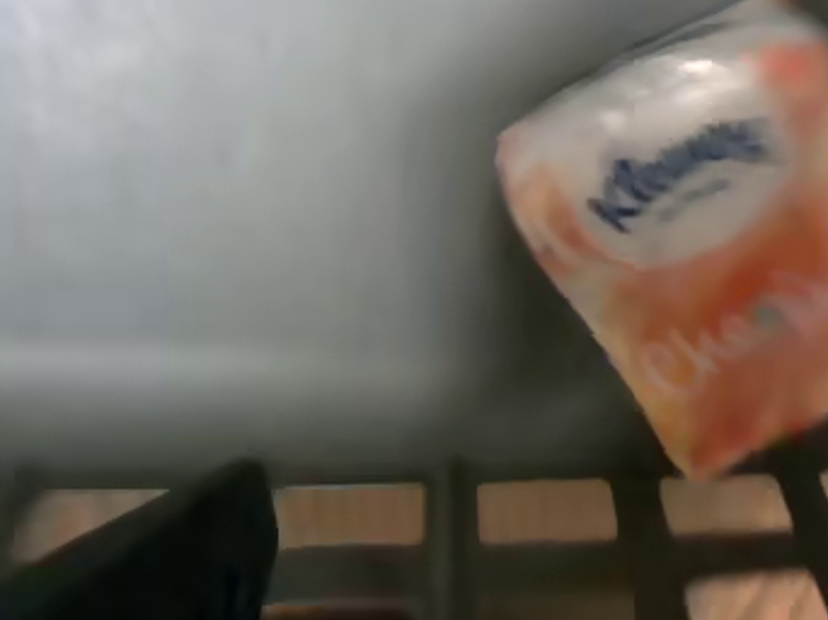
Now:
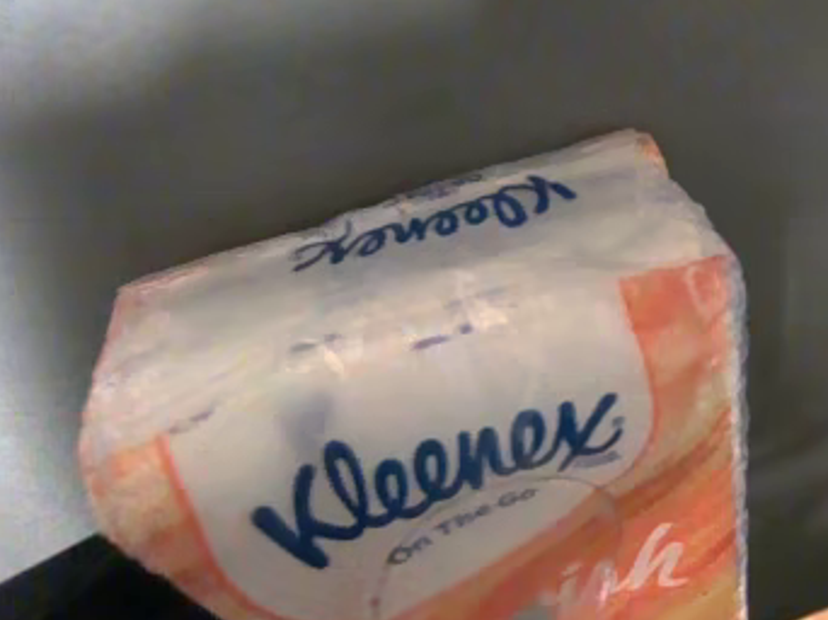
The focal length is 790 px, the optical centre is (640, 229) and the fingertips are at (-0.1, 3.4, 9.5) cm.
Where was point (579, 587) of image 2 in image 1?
[797, 299]
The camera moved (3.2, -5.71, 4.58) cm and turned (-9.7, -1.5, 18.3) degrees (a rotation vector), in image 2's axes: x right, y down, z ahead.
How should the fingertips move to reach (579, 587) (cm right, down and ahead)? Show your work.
Same point in image 1: (797, 299)
Lens distortion: small
Without the rotation = (797, 299) rotated by (9.7, 1.5, -18.3) degrees = (812, 110)
Parallax in y = 110 − 587 = -477 px
Pixels from centre = 110 − 229 = -119 px
Depth = (focal length × move down − pixels from centre × move ahead) ÷ parallax = (790 × (-5.71) − (-119) × 4.58) ÷ (-477) = (-4510.9 − (-545.02)) ÷ (-477) = -3965.88 ÷ (-477) = 8.3 cm
Right of the camera = (x − centre x) × depth ÷ focal length = (579 − 640) × 8.3 ÷ 790 = -0.6 cm
Down from the camera = (y − centre y) × depth ÷ focal length = (587 − 229) × 8.3 ÷ 790 = 3.8 cm
From the fingertips = (right, down, depth) − fingertips = (-0.6, 3.8, 8.3) − (-0.1, 3.4, 9.5) = (-0.5, 0.4, -1.2) cm
Between the fingers? yes
